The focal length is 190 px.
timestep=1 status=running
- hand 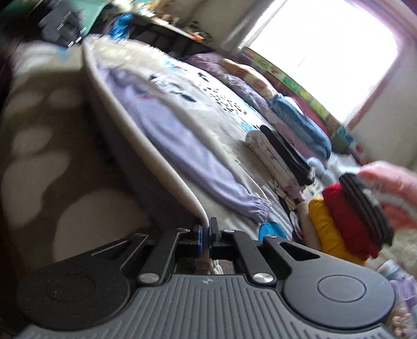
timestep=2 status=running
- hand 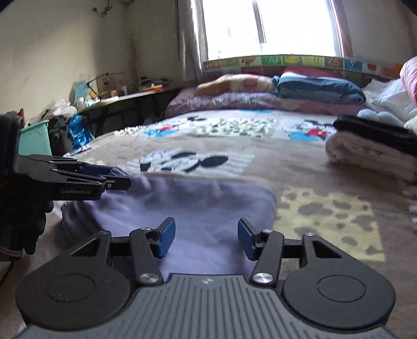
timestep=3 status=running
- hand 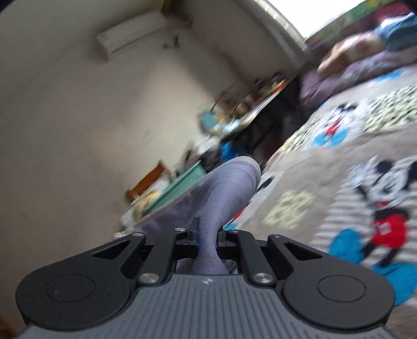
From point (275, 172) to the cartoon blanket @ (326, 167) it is 27 cm.
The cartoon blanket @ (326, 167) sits 55 cm from the camera.
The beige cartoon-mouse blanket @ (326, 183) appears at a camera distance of 49 cm.
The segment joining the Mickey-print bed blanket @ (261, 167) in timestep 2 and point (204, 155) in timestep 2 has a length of 15 cm.
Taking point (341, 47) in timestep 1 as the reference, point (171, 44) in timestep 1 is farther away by 79 cm.
